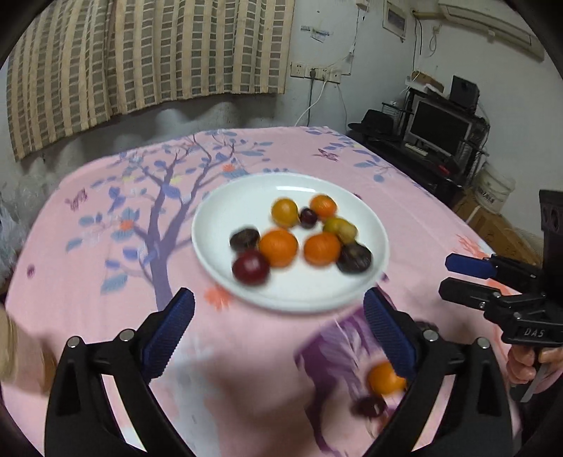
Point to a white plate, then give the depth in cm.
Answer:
[218, 225], 28.6 cm

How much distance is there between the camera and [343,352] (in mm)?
183

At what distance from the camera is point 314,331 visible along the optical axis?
7.75 inches

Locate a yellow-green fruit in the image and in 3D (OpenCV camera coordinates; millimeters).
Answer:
(343, 227), at (74, -4, 241)

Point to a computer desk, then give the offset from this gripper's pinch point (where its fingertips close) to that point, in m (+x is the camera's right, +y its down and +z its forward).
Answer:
(404, 157), offset (0.671, -0.430, 0.833)

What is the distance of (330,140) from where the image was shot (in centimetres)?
61.6

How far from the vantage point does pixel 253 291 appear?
216 millimetres

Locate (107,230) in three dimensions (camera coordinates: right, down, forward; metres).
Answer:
(-0.273, -0.002, 0.266)

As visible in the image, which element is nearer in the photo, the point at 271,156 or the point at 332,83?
the point at 271,156

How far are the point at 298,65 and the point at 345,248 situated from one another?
3.628 ft

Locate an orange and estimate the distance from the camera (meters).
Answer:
(385, 378), 0.140 meters

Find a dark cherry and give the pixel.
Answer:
[309, 218]

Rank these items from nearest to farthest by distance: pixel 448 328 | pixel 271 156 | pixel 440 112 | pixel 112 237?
pixel 448 328 → pixel 112 237 → pixel 271 156 → pixel 440 112

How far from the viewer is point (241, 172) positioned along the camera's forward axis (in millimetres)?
413

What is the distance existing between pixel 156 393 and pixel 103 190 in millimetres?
403

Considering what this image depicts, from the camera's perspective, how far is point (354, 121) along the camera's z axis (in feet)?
4.055

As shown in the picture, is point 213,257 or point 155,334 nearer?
point 155,334

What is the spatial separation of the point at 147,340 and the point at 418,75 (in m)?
1.640

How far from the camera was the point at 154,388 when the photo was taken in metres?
0.133

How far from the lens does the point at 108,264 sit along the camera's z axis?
223mm

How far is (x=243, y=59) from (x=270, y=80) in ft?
0.577

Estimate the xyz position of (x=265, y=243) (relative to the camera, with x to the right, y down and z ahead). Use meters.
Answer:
(-0.014, 0.012, 0.231)
